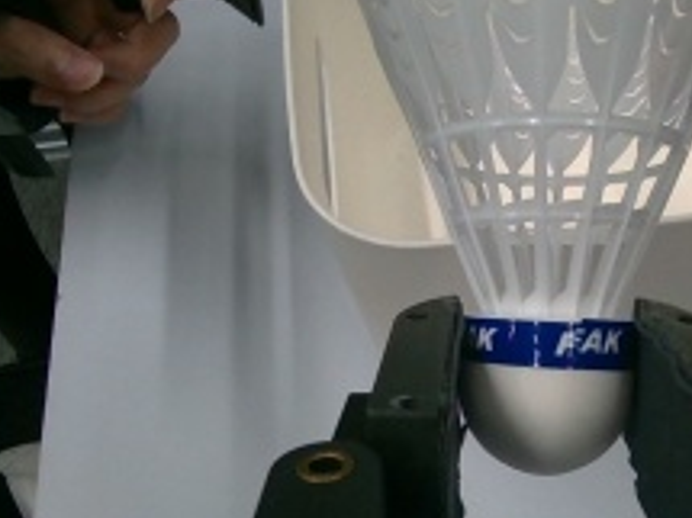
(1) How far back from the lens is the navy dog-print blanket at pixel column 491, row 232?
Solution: I can't see the navy dog-print blanket here.
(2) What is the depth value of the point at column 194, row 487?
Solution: 32.1 cm
